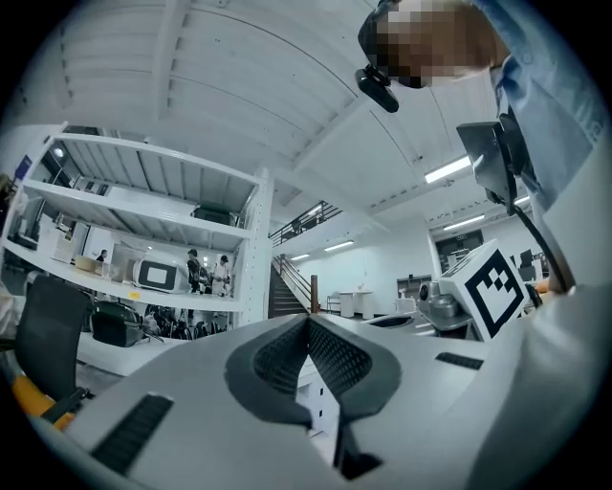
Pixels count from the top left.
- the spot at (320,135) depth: 1.51 metres
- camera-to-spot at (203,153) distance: 1.43 metres
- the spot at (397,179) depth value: 2.18 metres
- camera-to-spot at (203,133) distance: 1.31 metres
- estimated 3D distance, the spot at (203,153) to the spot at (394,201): 3.36 metres
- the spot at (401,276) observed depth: 3.24 metres
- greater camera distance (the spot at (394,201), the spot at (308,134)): the spot at (394,201)
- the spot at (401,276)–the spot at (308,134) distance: 3.65 metres
